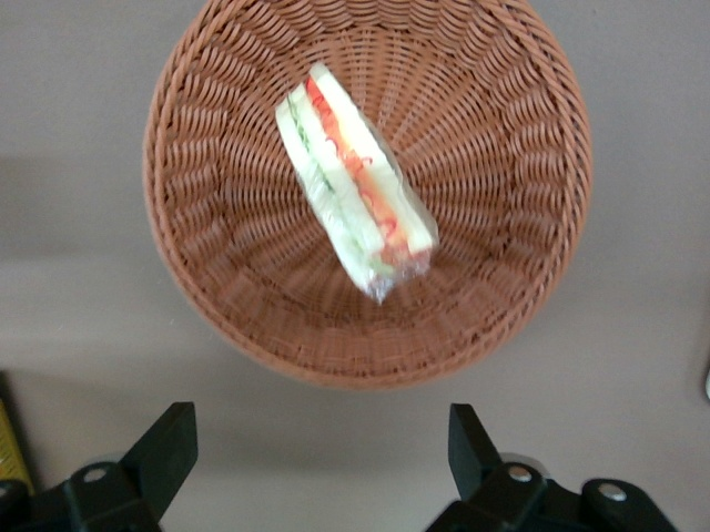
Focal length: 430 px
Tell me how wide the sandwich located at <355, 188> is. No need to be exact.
5 cm.
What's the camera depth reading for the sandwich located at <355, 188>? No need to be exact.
23 cm.
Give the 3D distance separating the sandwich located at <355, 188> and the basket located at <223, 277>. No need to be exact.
15 cm.
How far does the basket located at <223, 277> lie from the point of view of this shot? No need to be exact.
33 cm.
